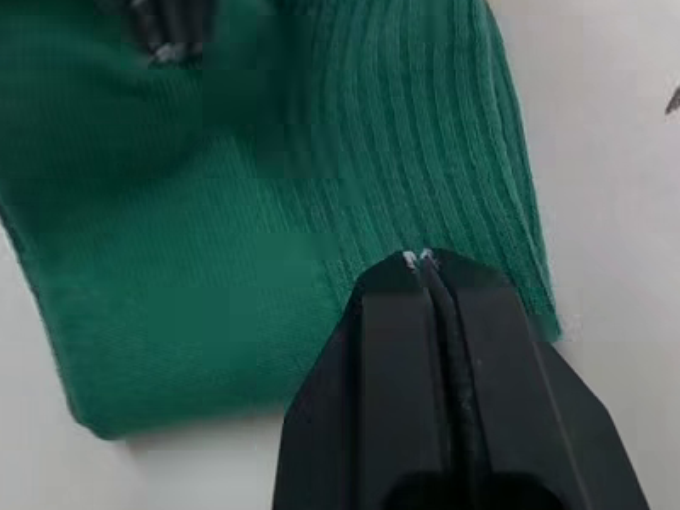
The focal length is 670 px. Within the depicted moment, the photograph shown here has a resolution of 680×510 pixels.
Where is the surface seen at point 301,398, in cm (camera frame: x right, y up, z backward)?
(-0.4, -1.4, -6.7)

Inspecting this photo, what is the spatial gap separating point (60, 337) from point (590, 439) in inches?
3.32

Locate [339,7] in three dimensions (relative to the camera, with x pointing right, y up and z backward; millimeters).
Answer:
(0, 42, -110)

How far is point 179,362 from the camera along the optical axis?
0.107m

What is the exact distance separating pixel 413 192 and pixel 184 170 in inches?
1.51

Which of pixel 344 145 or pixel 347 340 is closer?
pixel 347 340

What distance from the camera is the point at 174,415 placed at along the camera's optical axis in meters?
0.109

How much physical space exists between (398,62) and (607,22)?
0.060 metres

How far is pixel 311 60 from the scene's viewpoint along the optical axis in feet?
0.363

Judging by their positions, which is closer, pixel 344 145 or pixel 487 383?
pixel 487 383

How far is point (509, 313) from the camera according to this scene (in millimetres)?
72

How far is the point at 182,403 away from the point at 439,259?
50 mm

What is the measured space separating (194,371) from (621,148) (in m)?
0.088

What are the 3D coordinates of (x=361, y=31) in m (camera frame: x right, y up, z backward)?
(0.004, 0.038, -0.109)

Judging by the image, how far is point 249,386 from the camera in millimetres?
106

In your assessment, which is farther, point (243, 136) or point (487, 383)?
point (243, 136)

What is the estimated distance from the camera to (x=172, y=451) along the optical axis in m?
0.112

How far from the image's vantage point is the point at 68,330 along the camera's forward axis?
0.110m

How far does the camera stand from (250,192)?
0.365 feet

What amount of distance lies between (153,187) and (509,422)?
7.3cm

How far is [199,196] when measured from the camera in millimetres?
111
